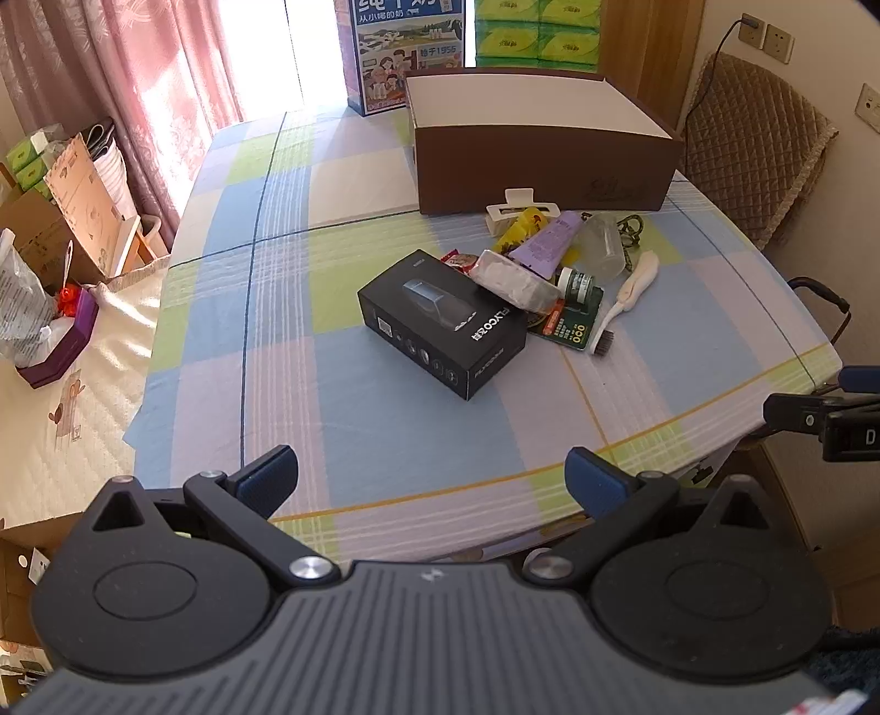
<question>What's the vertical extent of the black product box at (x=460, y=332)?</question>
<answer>4.5 centimeters.</answer>
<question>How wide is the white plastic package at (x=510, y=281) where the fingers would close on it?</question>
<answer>3.0 centimeters.</answer>
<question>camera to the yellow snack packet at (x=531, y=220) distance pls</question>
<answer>44.1 centimeters.</answer>
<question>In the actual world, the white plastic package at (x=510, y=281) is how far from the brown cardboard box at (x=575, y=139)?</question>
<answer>23.1 centimeters.</answer>
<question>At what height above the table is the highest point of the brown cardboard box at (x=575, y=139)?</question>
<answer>11.9 centimeters.</answer>
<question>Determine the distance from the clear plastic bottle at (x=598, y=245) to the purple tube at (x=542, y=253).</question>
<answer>7.0 centimeters.</answer>
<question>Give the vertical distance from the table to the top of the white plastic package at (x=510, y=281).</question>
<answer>7.6 centimeters.</answer>
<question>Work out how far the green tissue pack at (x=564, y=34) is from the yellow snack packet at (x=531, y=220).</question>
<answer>55.6 centimeters.</answer>
